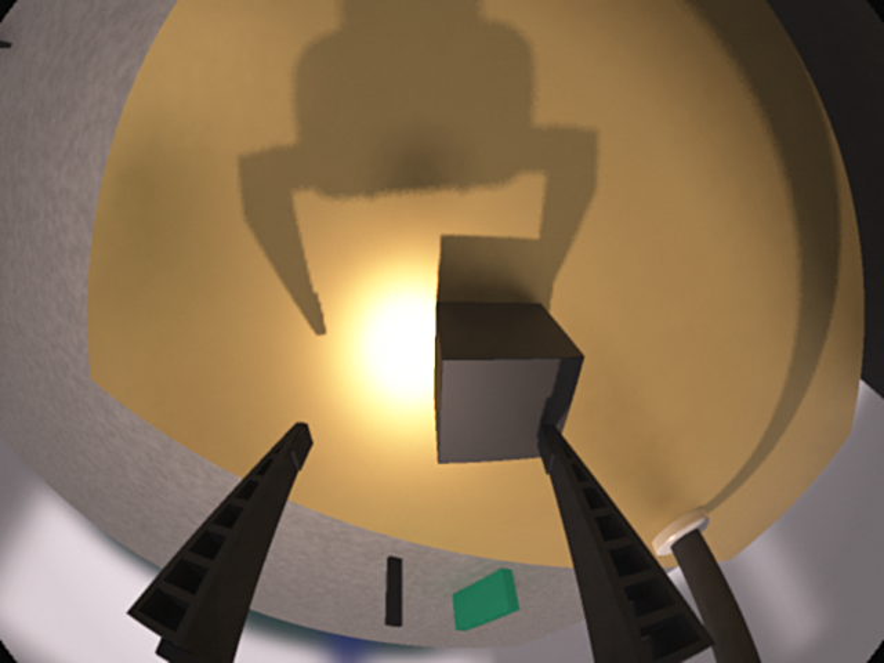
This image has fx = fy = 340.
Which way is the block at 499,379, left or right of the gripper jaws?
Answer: Right.
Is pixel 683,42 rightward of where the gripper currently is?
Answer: Yes.
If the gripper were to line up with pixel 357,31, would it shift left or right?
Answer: Left.
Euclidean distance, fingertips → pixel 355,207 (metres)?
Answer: 0.10 metres.
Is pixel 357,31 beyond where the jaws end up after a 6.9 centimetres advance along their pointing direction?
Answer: No.
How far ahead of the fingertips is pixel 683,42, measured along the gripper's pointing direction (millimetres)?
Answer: 51 millimetres.
